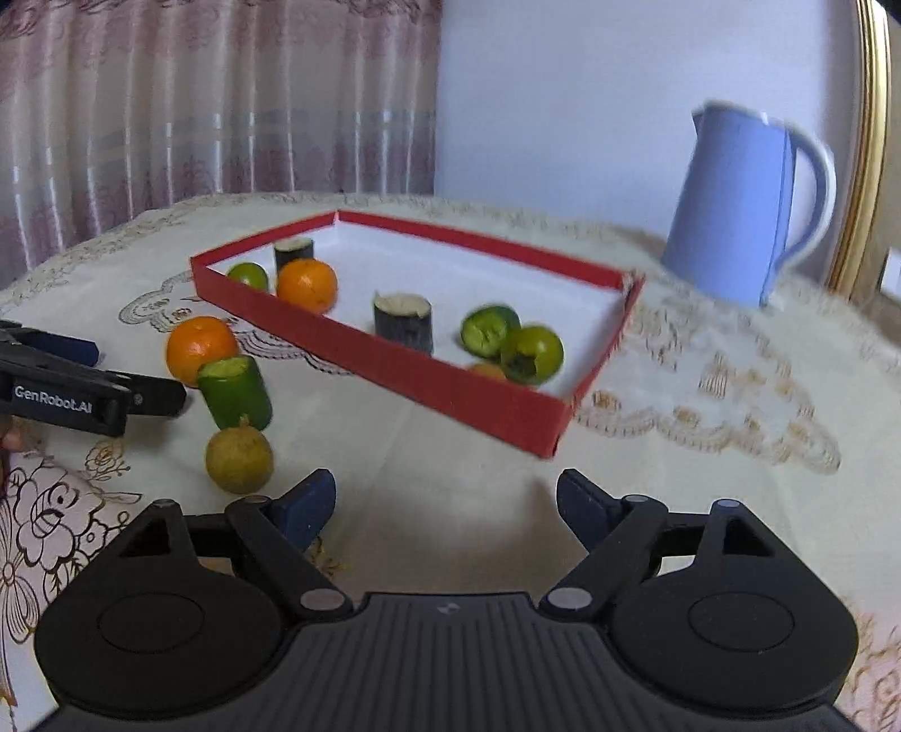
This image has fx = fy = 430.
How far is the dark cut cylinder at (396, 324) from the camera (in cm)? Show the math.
Real size ≈ 3.2 cm
Edge pixels: (374, 324), (432, 324)
Size in pixels = 432 - 374 = 58 px
Distance = focal length · real size / size in pixels = 430 · 3.2 / 58 = 23.7 cm
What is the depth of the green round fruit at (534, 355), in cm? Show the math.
Real size ≈ 3.4 cm
Edge pixels: (500, 355), (563, 355)
Size in pixels = 563 - 500 = 63 px
Distance = focal length · real size / size in pixels = 430 · 3.4 / 63 = 23.2 cm
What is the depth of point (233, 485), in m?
0.150
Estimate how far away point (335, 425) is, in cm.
20.0
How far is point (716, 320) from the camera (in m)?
0.343
